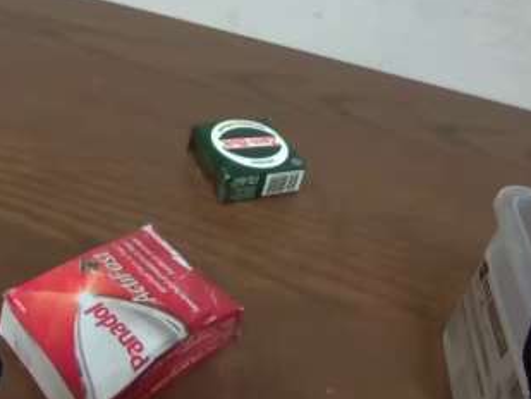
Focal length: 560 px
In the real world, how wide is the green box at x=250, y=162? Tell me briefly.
Something like 7 centimeters.
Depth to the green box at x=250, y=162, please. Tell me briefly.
Looks like 37 centimeters.
